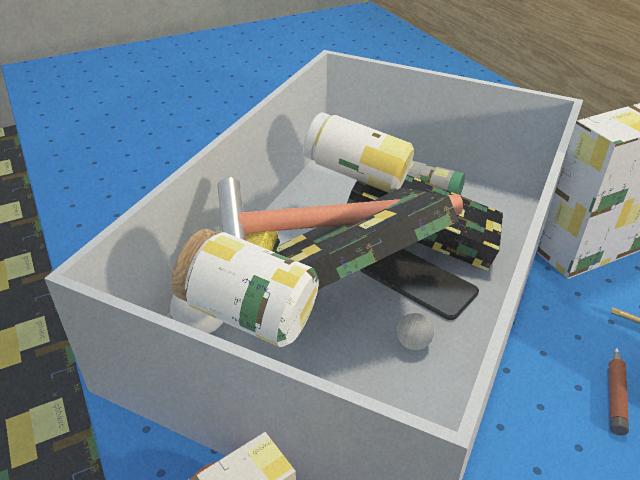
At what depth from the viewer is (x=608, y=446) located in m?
0.620

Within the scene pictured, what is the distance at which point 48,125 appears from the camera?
1133 millimetres

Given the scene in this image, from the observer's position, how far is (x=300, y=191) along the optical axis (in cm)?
96.4

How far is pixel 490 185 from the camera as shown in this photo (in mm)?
977

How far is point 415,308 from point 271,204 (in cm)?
29.5

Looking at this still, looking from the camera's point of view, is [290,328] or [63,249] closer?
[290,328]

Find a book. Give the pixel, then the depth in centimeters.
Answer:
(371, 235), 63.2 centimeters

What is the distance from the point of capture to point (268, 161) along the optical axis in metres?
0.890

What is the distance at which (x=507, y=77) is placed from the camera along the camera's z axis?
1285 mm

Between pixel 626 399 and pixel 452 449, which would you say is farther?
pixel 626 399

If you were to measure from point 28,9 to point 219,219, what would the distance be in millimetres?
2177

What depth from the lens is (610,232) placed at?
790 millimetres

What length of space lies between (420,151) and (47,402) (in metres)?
1.183

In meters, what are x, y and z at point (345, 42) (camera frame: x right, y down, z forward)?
(0.061, -0.471, 1.447)

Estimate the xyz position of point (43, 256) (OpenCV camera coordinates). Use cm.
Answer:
(-91.6, 5.5, 201.1)

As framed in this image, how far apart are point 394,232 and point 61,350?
1.371m

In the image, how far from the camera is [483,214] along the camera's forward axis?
2.762ft

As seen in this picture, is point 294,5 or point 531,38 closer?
point 531,38
